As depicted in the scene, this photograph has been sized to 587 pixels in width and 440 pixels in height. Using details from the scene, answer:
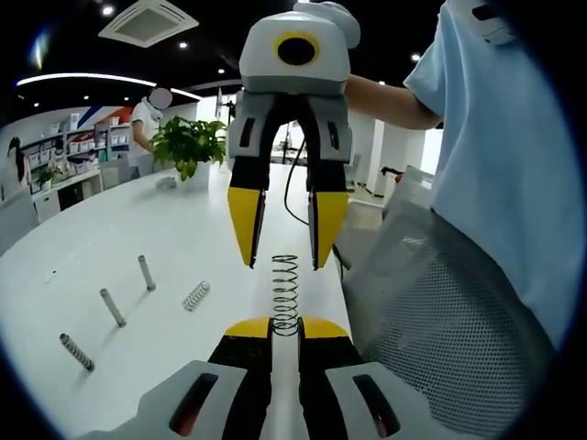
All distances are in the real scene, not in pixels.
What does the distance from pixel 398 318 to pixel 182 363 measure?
254 millimetres

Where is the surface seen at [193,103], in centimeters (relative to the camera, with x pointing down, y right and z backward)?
(-396.5, -300.1, -465.2)

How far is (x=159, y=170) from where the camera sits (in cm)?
125.9

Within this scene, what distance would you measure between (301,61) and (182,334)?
11.18 inches

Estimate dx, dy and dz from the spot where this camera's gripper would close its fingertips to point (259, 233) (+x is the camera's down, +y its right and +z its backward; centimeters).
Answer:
(-5.6, -2.2, -0.3)

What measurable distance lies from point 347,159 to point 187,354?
0.790 feet

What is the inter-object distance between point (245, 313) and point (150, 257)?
0.762 feet

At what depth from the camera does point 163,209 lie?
1.771 ft

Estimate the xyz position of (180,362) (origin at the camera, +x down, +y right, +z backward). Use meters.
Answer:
(0.144, -0.117, -0.146)

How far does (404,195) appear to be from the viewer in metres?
1.017

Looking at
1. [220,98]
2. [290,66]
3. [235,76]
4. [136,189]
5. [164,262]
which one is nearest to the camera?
[290,66]

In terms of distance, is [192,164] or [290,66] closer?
[290,66]

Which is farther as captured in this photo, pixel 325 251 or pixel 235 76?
pixel 235 76

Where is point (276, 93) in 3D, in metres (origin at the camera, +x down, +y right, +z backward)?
(-0.102, -0.009, -0.121)

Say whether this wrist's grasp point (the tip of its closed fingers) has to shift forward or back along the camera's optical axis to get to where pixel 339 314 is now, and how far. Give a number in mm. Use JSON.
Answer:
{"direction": "forward", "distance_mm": 126}

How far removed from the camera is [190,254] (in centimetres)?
33.8

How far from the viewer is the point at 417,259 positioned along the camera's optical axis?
20.3 centimetres

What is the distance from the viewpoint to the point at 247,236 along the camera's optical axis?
113mm

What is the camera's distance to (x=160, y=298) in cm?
22.4

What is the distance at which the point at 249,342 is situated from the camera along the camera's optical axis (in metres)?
0.073

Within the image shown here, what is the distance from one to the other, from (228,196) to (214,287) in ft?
0.669

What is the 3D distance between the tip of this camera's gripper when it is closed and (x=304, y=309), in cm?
14.4

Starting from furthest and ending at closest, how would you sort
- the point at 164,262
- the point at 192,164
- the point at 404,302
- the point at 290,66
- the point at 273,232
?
the point at 192,164
the point at 273,232
the point at 164,262
the point at 404,302
the point at 290,66

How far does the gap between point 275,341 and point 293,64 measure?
259 millimetres

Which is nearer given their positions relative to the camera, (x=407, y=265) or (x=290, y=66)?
(x=290, y=66)

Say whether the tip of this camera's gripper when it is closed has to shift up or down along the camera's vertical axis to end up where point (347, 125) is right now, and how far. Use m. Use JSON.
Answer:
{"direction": "up", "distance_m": 0.134}

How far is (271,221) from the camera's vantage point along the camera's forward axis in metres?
0.519
